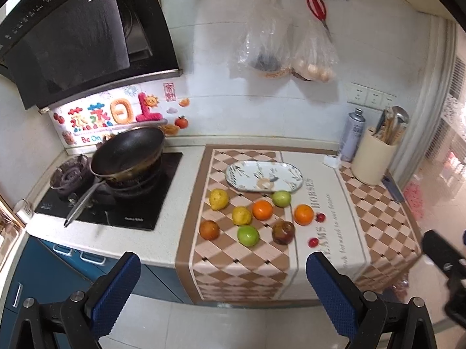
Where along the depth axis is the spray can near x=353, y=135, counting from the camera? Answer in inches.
Approximately 26.9 in.
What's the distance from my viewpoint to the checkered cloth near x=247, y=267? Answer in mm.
Approximately 496 mm.
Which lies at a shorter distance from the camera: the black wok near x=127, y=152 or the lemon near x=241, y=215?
The lemon.
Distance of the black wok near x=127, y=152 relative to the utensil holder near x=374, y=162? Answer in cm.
Approximately 98.2 cm.
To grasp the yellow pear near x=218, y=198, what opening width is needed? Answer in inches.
Approximately 2.5 in.
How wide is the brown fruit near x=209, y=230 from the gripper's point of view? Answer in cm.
Approximately 5.7 cm.
